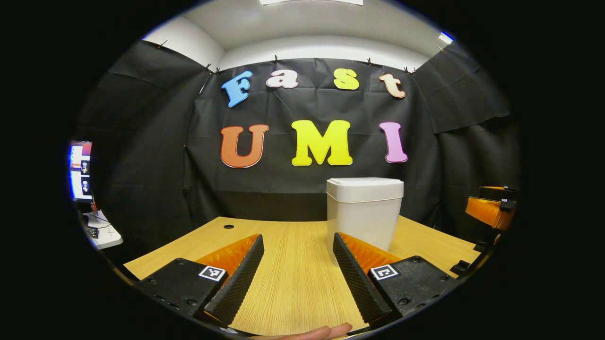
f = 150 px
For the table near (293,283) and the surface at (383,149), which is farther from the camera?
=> the surface at (383,149)
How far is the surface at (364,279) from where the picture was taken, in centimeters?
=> 6.5 centimeters
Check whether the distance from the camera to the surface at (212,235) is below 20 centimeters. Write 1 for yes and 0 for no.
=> 0
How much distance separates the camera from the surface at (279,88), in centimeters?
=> 81.6 centimeters
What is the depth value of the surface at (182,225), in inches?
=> 25.8 inches
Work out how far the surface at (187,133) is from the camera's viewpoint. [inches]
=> 28.8 inches
